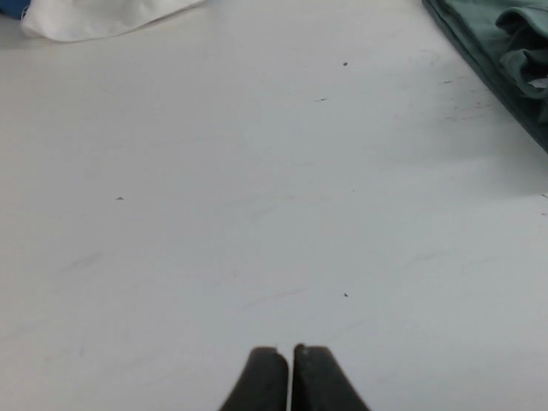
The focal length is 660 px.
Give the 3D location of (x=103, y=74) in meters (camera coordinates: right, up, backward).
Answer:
(-0.121, 0.093, -0.476)

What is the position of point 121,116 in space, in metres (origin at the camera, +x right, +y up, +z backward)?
(-0.098, 0.057, -0.428)

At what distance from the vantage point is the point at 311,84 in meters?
0.44

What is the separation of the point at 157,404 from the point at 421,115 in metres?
0.23

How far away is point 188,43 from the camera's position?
19.82 inches

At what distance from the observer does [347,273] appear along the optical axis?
302 millimetres

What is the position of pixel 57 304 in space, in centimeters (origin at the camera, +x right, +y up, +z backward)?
(-9.9, -4.5, -30.4)

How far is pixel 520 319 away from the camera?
0.895 feet

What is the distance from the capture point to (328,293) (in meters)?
0.29

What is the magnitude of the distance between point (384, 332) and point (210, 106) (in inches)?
8.37

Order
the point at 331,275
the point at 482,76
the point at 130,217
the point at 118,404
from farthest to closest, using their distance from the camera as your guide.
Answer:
the point at 482,76 > the point at 130,217 > the point at 331,275 > the point at 118,404

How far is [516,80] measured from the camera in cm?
37.2

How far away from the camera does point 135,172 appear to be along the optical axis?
379mm

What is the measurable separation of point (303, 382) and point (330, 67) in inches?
14.83

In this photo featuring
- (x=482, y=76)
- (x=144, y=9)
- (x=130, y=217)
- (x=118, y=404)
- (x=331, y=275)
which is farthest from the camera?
(x=144, y=9)

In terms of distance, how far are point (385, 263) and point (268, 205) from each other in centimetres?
7.3

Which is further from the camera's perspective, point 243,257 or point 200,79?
point 200,79

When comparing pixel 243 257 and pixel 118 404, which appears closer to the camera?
pixel 118 404

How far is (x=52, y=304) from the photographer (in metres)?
0.30

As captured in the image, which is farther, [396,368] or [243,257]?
[243,257]

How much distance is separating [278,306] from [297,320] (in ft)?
0.04

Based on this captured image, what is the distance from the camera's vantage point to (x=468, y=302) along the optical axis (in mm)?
282
